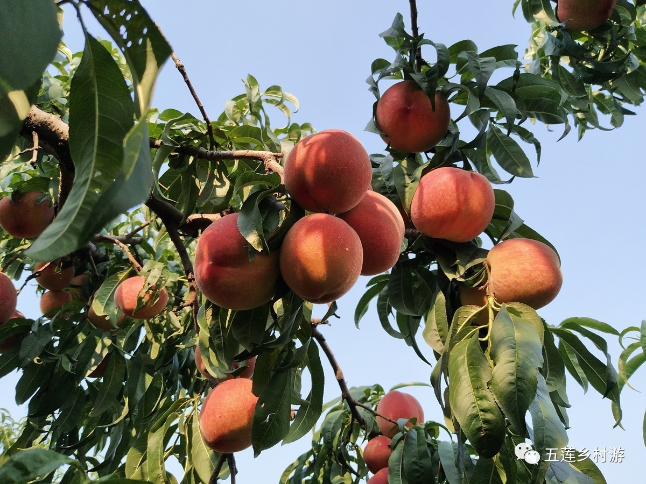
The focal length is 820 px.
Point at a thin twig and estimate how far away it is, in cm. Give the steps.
Position in the image: (229, 155)
Opposite edges: (151, 144), (281, 165)
Size in the image = √((281 − 151)² + (165 − 144)²) = 132 px
Actual size ≈ 12.4 cm
Depth = focal length × actual size / size in the image = 820 × 12.4 / 132 = 77.0 cm
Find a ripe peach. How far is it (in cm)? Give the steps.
Position in the image: (233, 268)
Opposite edges: (204, 230), (261, 304)
Size in the image = √((261 − 204)² + (304 − 230)²) = 93 px
Actual size ≈ 7.8 cm
Depth = focal length × actual size / size in the image = 820 × 7.8 / 93 = 68.8 cm
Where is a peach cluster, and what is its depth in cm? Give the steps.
Position in the image: (314, 236)
Opposite edges: (208, 298), (372, 191)
Size in the image = √((372 − 208)² + (298 − 191)²) = 196 px
Actual size ≈ 16.5 cm
Depth = focal length × actual size / size in the image = 820 × 16.5 / 196 = 69.0 cm
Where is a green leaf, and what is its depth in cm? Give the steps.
Position in the image: (90, 149)
Opposite edges: (62, 255), (111, 56)
Size in the image = √((111 − 62)² + (255 − 56)²) = 205 px
Actual size ≈ 12.7 cm
Depth = focal length × actual size / size in the image = 820 × 12.7 / 205 = 50.8 cm
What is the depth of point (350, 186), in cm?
70.1
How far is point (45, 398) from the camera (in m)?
1.072
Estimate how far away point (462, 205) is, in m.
0.791
